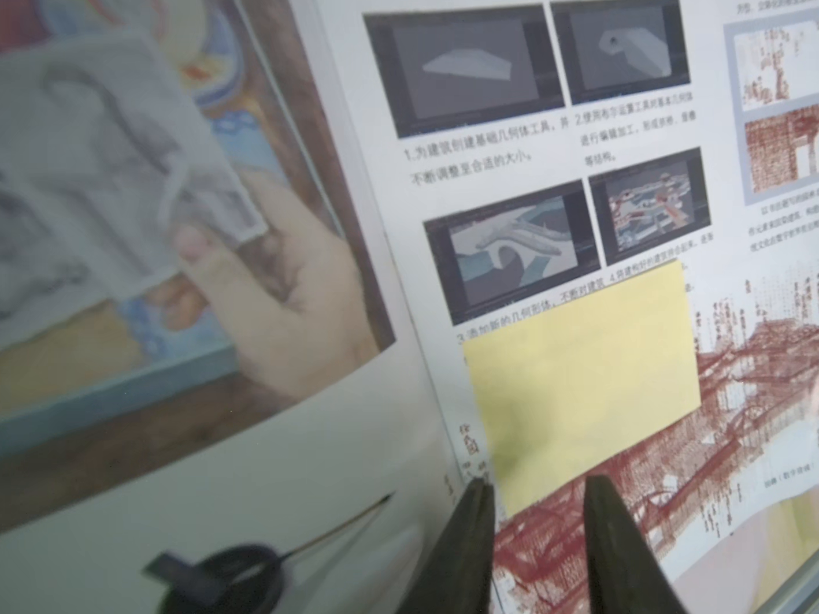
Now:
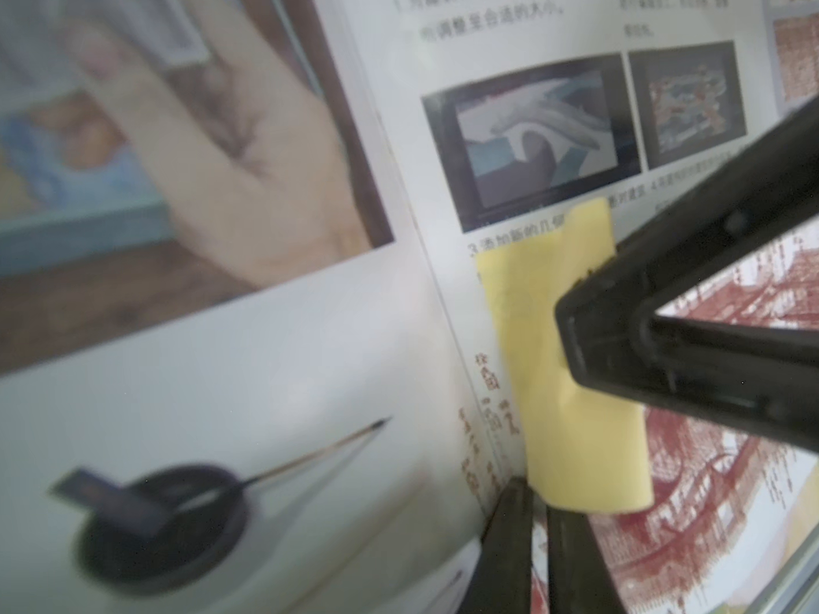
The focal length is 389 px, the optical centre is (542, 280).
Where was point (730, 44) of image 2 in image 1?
[695, 150]
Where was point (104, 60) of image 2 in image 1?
[196, 244]
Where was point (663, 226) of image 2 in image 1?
moved
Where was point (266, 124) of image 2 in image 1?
[305, 274]
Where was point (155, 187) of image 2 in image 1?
[228, 328]
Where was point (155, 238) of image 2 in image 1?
[227, 364]
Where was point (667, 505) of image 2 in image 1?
hidden
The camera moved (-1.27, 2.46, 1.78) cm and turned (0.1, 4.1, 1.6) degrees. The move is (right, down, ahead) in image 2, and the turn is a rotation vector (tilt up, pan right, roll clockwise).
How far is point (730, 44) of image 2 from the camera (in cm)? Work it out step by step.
Same point in image 1: (695, 150)
Lens distortion: small, but non-square pixels can throw off triangulation
Estimated depth ≈ 11.2 cm
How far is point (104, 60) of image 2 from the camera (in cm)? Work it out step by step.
Same point in image 1: (196, 244)
Lens distortion: small, but non-square pixels can throw off triangulation
Estimated depth ≈ 5.5 cm
